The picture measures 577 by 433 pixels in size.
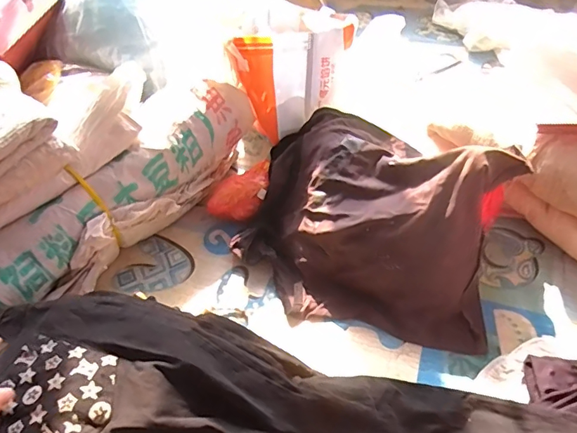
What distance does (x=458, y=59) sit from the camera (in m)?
1.293

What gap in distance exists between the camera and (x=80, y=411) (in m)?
0.489

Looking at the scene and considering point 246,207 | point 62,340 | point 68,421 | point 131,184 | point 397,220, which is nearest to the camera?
point 68,421

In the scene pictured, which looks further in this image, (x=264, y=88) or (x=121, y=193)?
(x=264, y=88)

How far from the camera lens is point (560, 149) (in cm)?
79.3

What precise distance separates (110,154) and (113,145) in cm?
1.7

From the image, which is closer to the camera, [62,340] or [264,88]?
[62,340]

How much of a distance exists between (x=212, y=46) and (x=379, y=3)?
63.3 cm

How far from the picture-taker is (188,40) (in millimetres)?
1171

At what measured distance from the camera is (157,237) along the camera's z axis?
0.926 m

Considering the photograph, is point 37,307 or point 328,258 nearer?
point 37,307

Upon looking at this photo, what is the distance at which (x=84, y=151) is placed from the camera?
2.468 ft

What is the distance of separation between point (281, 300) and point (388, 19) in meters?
0.568

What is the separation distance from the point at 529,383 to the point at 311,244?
388 mm

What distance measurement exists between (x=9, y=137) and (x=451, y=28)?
4.050 ft

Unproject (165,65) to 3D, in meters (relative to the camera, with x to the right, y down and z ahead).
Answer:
(-0.281, -0.347, 1.070)

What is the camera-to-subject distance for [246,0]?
1.446 m

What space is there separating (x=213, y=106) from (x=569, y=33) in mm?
900

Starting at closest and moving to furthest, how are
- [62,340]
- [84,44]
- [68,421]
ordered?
[68,421], [62,340], [84,44]

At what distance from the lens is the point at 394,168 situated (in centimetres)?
79.5

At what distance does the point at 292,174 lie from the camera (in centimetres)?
88.7

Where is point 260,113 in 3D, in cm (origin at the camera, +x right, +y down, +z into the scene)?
(-5.6, -21.0, 95.0)

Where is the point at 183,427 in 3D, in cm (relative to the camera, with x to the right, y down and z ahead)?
(-11.0, 22.1, 48.9)
